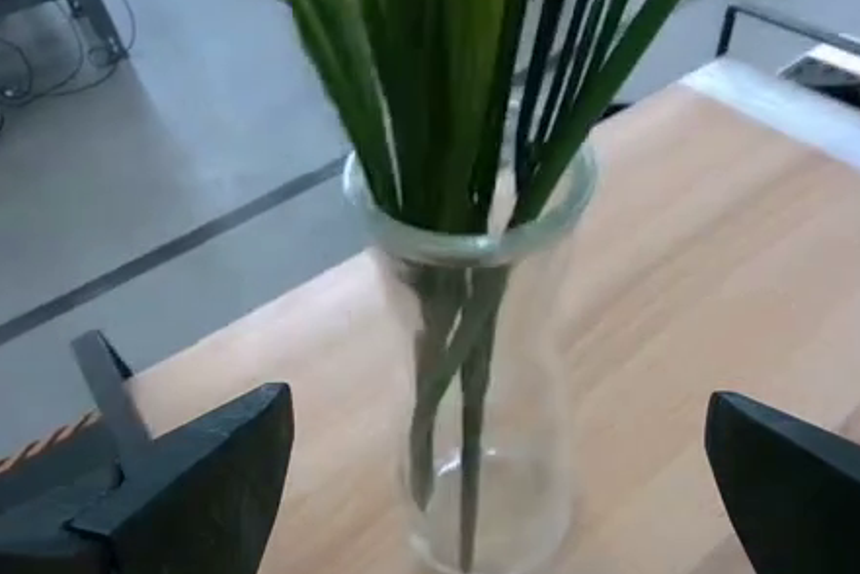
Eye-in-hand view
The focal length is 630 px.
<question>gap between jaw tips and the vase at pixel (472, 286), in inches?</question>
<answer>1.8</answer>
